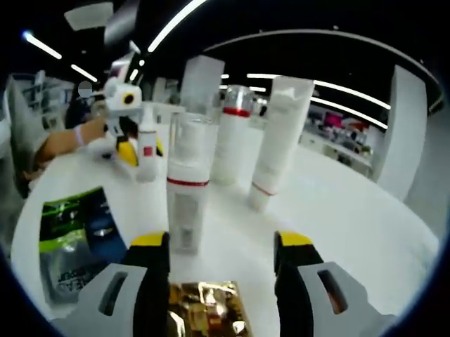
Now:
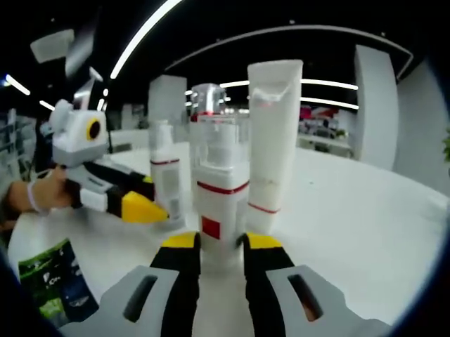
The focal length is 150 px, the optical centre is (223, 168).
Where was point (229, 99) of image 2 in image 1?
[264, 90]
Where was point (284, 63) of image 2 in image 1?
[299, 81]
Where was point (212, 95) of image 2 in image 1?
[242, 96]
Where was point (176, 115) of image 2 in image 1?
[209, 96]
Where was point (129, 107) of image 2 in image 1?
[162, 80]
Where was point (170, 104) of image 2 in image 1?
[205, 85]
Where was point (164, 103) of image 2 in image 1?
[199, 83]
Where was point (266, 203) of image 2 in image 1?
[266, 185]
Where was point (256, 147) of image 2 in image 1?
[267, 143]
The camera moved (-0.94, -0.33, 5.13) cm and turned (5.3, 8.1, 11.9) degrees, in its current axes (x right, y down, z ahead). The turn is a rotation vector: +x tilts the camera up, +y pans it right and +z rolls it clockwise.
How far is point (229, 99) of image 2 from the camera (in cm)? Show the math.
In image 1: (264, 90)
Lens distortion: too large to triangulate
Depth by eye ≈ 484.3 cm
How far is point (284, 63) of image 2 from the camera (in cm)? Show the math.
In image 1: (299, 81)
Lens distortion: too large to triangulate
Depth by eye ≈ 10.6 cm
